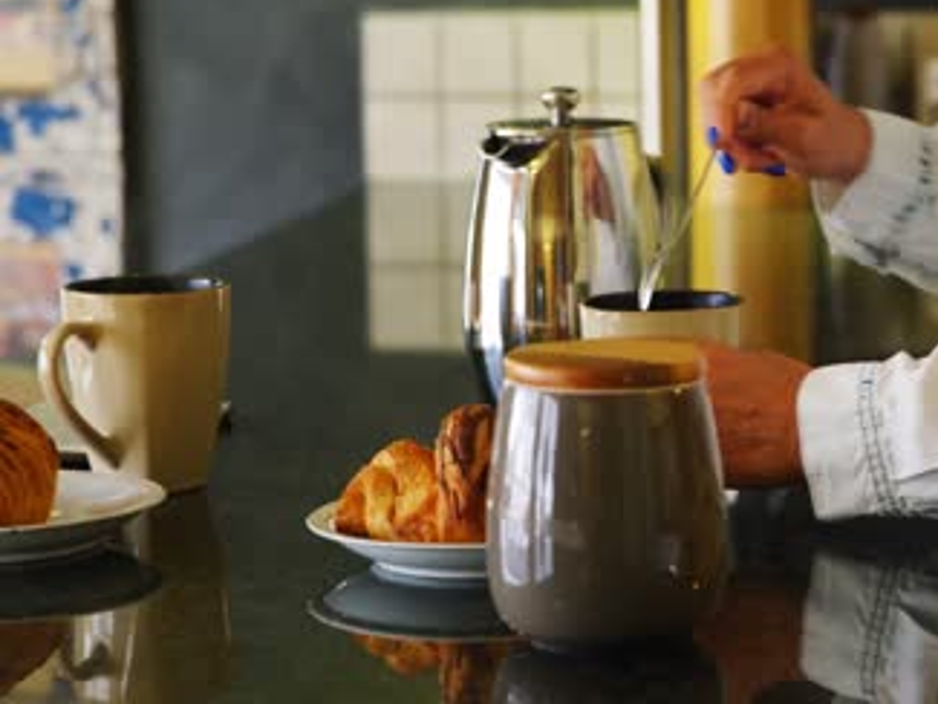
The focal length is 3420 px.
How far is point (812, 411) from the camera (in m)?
1.806
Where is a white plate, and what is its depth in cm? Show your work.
Position in the image: (405, 552)
Edge pixels: (310, 529), (486, 575)
Size in pixels = sqrt((486 - 310)^2 + (575 - 529)^2) = 182 px
Real size: about 9.0 cm
Depth = focal length * real size / size in pixels = 3420 * 9.0 / 182 = 169.1 cm
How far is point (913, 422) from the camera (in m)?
1.782
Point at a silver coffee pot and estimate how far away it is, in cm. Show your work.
Position in the image: (552, 229)
Edge pixels: (483, 388), (598, 119)
Size in pixels = sqrt((598 - 483)^2 + (388 - 119)^2) = 293 px
Real size: about 17.2 cm
Depth = focal length * real size / size in pixels = 3420 * 17.2 / 293 = 200.8 cm
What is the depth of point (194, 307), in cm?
190.0
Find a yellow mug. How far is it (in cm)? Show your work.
Position in the image: (142, 373)
Edge pixels: (122, 278), (168, 489)
Size in pixels = sqrt((168 - 122)^2 + (489 - 278)^2) = 216 px
Real size: about 11.9 cm
Depth = focal length * real size / size in pixels = 3420 * 11.9 / 216 = 188.4 cm
